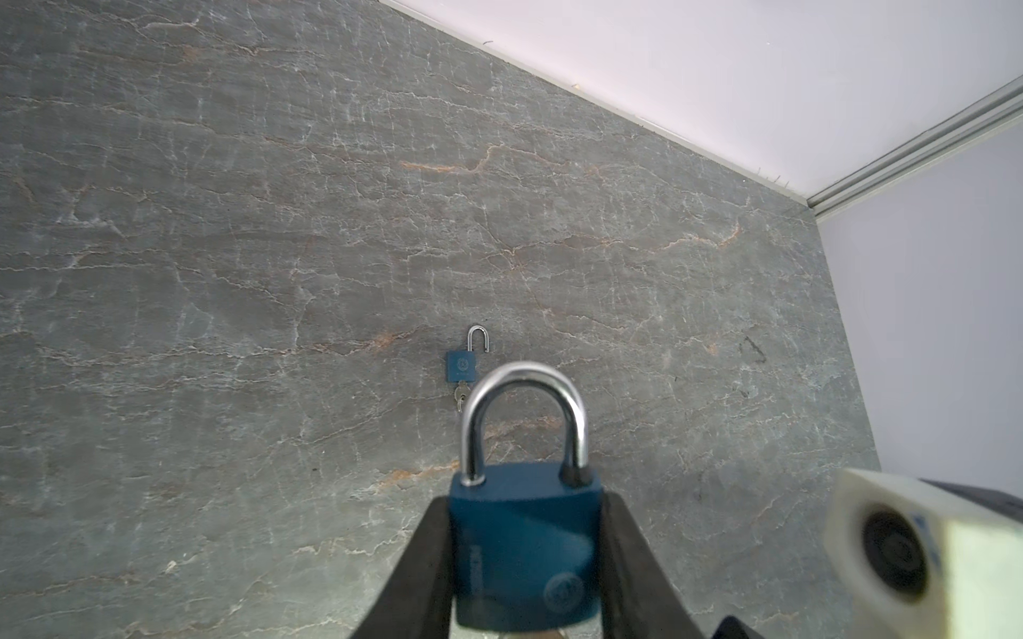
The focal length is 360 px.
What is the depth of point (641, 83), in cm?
50.8
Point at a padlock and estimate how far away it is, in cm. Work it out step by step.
Position in the image: (524, 511)
Edges: (449, 496), (601, 496)
Apparent span = 601 - 449 = 152 px
Actual span ≈ 3.6 cm
Depth = focal length × actual span / apparent span = 360 × 3.6 / 152 = 8.5 cm
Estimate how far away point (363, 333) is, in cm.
29.2
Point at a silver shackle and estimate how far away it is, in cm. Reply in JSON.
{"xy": [520, 374], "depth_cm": 9.2}
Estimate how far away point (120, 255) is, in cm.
24.7
